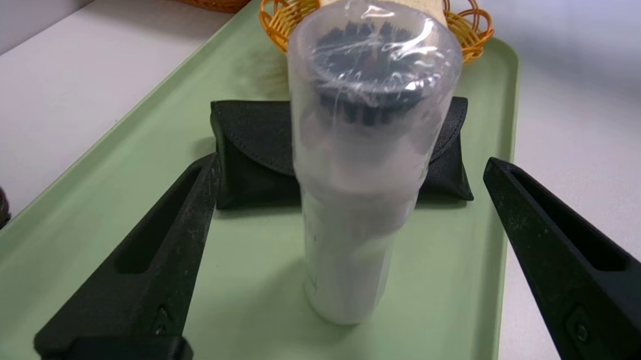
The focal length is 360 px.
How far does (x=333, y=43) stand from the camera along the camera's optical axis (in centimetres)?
8.2

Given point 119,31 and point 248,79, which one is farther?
point 119,31

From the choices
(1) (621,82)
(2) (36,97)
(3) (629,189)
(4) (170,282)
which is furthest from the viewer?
(1) (621,82)

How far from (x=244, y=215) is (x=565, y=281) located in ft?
0.586

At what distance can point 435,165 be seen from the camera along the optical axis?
22.1 cm

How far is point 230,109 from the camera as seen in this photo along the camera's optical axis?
22.7 cm

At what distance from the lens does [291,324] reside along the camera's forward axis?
0.613 feet

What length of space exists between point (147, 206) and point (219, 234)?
5.3cm

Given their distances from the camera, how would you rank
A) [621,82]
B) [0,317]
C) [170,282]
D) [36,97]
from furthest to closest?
[621,82]
[36,97]
[0,317]
[170,282]

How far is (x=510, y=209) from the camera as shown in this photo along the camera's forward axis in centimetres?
10.5

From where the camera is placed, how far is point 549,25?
0.381 metres

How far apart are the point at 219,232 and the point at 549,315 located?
17.6 centimetres

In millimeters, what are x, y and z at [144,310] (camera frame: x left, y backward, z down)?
(34, -68, 25)

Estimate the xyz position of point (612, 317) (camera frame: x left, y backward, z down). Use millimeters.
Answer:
(-56, -67, 27)

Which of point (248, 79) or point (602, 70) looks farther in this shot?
point (602, 70)

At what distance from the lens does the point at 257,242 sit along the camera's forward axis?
0.214 m

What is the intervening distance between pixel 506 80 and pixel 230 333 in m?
0.306

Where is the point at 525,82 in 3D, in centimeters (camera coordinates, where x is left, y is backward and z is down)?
(-18.8, -32.0, -8.9)

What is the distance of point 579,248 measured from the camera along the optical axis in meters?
0.084

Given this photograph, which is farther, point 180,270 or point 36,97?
point 36,97

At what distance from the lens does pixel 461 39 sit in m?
0.295

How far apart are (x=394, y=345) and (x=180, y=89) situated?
249mm

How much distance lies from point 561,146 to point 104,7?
1.497 ft
